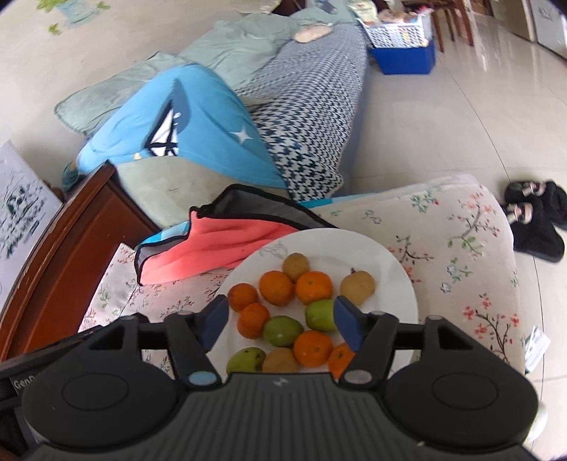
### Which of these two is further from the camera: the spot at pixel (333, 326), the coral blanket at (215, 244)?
The coral blanket at (215, 244).

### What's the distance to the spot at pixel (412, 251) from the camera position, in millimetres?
226 millimeters.

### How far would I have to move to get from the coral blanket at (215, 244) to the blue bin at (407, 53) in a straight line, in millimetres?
1525 millimeters.

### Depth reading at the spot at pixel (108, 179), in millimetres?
434 millimeters.

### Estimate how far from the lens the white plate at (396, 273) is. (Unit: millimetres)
205 millimeters.

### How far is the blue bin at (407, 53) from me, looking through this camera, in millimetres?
1092 millimeters.

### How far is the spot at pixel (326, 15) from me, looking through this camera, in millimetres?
1174 millimeters.

